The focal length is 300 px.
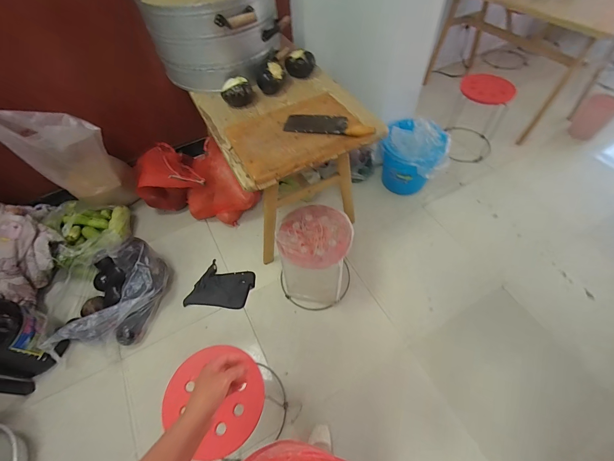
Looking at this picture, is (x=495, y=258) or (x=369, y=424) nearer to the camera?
(x=369, y=424)

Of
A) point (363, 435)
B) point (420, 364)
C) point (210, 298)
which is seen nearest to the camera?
point (363, 435)

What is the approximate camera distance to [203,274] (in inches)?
61.57

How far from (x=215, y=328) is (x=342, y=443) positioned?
0.74 metres

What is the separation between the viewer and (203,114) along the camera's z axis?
1.21 m

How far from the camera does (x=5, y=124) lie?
126.9 cm

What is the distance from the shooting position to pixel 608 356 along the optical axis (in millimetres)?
1251

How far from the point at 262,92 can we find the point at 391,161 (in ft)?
2.77

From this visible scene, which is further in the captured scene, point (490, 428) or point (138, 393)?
point (138, 393)

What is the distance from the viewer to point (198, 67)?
1282mm

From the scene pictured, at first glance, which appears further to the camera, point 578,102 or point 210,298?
point 578,102

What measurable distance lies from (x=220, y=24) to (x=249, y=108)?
30.2 cm

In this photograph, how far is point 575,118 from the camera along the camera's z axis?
2.14 m

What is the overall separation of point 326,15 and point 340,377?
6.072ft

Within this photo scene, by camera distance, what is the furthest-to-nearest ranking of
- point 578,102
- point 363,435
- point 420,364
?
point 578,102 > point 420,364 > point 363,435

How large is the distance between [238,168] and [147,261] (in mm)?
740

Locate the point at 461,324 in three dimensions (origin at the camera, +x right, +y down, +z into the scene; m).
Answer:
(0.713, 0.432, 1.358)

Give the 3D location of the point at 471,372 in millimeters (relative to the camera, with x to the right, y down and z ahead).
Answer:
(701, 606, 1258)

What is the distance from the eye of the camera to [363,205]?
5.787 feet

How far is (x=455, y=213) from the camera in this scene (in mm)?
1751

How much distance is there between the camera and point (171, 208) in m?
1.75

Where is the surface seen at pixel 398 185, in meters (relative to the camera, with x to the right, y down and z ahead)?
(0.543, -0.266, 1.753)

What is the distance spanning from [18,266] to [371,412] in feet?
5.67
